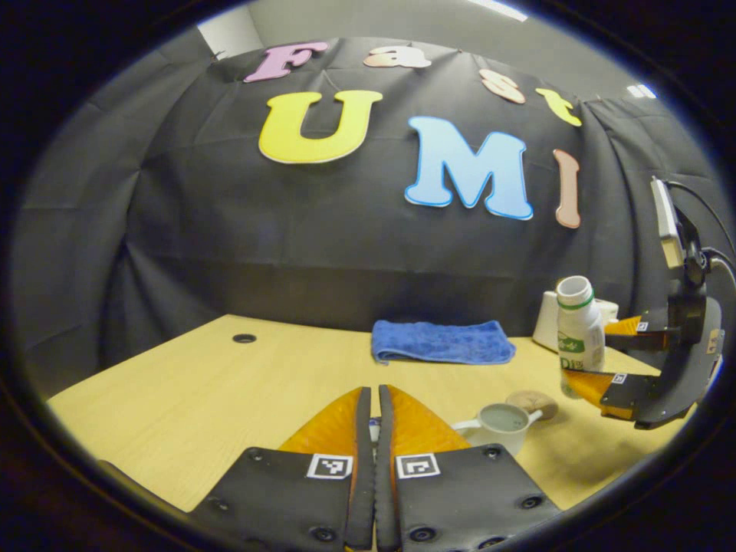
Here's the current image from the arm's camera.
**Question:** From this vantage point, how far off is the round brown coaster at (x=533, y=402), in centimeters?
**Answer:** 28.0

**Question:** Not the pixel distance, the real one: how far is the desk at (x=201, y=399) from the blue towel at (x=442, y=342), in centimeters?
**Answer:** 49.9

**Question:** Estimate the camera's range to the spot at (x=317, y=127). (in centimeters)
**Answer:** 55.7

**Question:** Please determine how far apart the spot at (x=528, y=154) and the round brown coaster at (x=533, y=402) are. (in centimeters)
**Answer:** 78.5

